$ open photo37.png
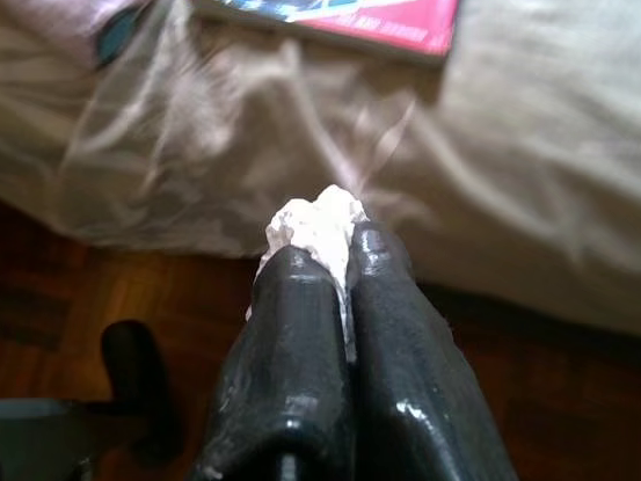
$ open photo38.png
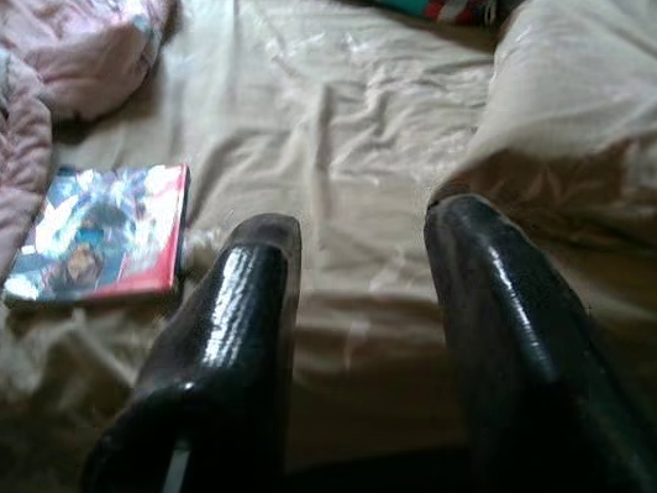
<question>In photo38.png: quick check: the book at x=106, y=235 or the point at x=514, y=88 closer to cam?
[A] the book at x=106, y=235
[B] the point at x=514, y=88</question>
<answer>A</answer>
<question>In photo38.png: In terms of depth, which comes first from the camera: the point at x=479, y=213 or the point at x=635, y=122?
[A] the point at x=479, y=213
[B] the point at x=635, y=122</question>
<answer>A</answer>
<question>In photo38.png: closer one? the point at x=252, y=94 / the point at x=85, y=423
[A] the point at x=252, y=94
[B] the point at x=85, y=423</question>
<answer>B</answer>
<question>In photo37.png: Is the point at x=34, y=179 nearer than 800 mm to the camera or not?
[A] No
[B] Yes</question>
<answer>B</answer>
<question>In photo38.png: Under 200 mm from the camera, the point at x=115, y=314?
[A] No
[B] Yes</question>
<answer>A</answer>
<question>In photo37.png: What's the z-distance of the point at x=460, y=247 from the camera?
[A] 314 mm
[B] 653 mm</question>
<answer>A</answer>
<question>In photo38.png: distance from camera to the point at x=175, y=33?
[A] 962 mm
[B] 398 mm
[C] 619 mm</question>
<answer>A</answer>
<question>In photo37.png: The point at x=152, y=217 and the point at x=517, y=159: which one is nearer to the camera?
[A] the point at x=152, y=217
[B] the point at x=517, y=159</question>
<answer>B</answer>
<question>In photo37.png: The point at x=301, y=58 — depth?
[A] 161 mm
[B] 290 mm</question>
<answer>B</answer>
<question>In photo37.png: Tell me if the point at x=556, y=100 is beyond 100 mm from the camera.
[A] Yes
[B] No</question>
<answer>A</answer>
